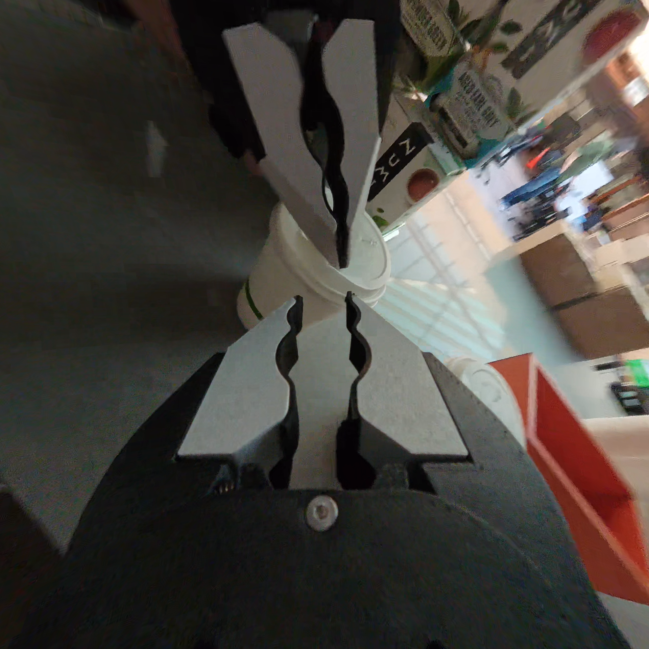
The camera is separated from the surface at (x=452, y=211) by 0.66 meters.
As the crow flies, the surface at (x=152, y=308) to the surface at (x=618, y=605) is 0.82 meters.
The range from the camera to the surface at (x=112, y=610) is 0.04 meters.
